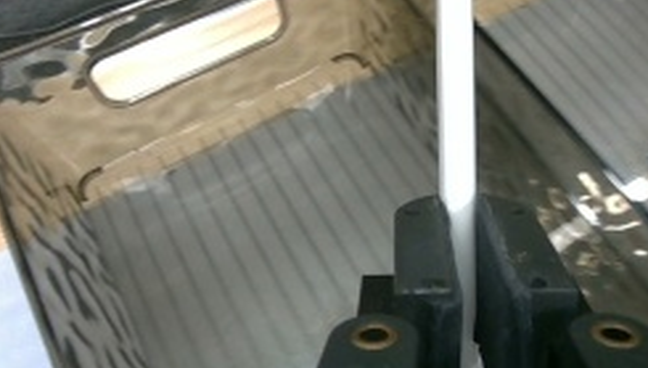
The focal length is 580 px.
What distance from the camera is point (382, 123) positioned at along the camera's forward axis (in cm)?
27.6

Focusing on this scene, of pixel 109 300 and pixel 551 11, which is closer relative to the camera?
pixel 109 300

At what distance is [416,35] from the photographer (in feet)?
0.75

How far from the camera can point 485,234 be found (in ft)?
0.30

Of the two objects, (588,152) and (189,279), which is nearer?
(588,152)

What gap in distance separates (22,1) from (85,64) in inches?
49.98

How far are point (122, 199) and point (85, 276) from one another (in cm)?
5.5

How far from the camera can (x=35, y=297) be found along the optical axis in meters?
0.17

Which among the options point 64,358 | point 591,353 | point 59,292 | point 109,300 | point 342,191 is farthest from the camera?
point 342,191

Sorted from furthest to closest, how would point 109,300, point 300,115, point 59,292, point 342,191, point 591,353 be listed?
point 300,115, point 342,191, point 109,300, point 59,292, point 591,353

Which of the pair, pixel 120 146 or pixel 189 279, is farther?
pixel 120 146

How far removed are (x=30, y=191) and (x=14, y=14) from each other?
1.28 metres

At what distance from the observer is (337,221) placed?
254 mm

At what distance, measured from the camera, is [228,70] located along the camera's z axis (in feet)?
0.90

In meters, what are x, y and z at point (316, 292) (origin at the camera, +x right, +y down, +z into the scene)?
(-0.002, 0.045, 0.240)

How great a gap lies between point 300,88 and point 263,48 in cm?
2.8

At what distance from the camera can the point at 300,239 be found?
252 mm

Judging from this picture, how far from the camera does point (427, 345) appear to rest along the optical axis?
74mm

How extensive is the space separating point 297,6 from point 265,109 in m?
0.05

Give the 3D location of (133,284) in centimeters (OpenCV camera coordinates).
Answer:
(-7.8, 4.2, 25.3)

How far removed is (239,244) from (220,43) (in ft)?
0.29

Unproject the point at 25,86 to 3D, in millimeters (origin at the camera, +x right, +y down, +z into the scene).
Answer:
(-109, -36, 232)

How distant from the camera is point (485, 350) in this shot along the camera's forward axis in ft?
0.28
